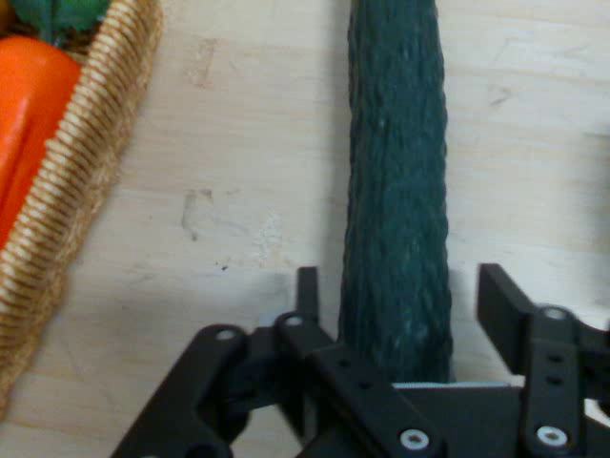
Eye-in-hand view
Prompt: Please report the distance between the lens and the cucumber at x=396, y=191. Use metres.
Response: That's 0.191 metres.

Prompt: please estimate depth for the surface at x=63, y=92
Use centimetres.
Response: I'd say 20.8 centimetres.

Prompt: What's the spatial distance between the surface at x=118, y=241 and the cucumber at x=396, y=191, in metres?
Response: That's roughly 0.115 metres.

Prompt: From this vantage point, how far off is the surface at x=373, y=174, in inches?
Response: About 7.7 inches from the camera.

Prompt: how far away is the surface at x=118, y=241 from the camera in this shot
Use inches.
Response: The camera is 9.2 inches from the surface at x=118, y=241.

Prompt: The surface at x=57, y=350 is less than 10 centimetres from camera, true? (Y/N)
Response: N

